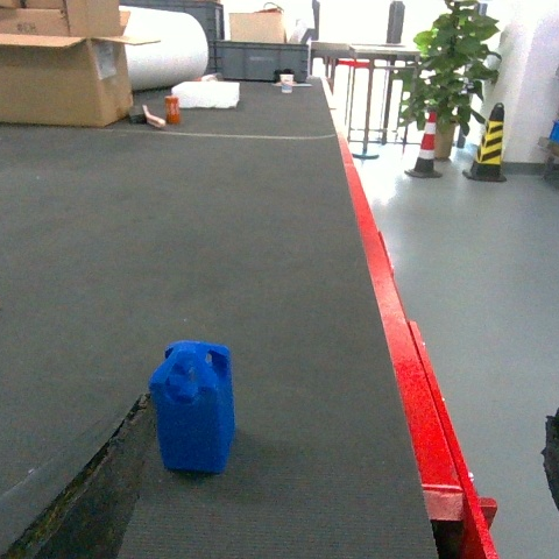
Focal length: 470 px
Input: A person stands in front of the camera, facing it. Which of their hands, right or left, is nearer to the red edge strip? Answer in JSON.
Output: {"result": "left"}
Input: If this photo were rotated 90 degrees clockwise, would the blue bin seen at [191, 384] end up nearer the top or bottom? Answer in JSON.
Output: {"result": "top"}
